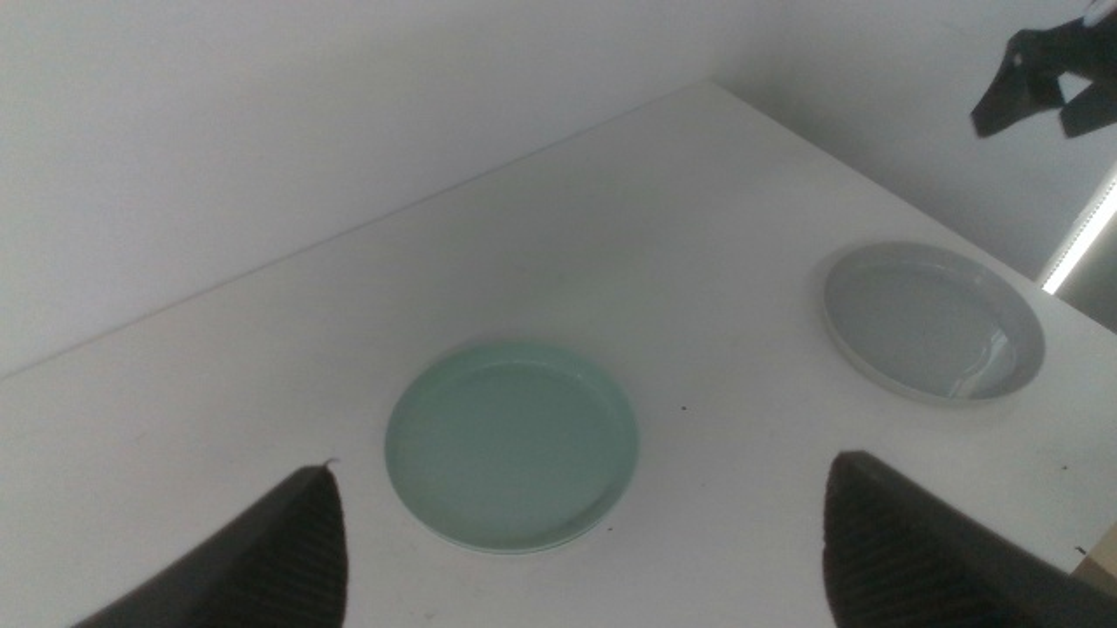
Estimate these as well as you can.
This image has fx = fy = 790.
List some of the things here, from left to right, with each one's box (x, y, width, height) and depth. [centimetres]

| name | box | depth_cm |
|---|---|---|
| green plate | [386, 342, 253, 211] | 58.8 |
| gray plate | [824, 242, 220, 159] | 69.4 |

